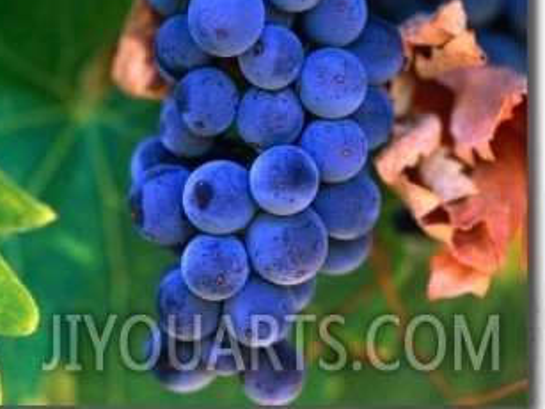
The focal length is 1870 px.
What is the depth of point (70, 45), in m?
0.438
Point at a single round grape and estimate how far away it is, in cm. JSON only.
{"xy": [286, 246], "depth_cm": 32.2}
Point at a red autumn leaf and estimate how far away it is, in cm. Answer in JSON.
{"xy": [458, 150], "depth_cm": 37.3}
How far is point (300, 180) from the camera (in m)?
0.320
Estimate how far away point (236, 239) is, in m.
0.327
